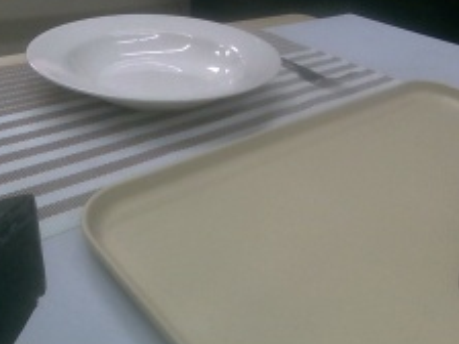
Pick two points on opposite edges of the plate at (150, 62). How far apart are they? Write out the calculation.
True span ≈ 20.4 cm
Edges: (29, 62), (279, 62)
Span in pixels = 279 − 29 = 250 px
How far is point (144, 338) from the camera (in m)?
0.185
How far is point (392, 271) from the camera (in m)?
0.224
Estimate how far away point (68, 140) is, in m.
0.316
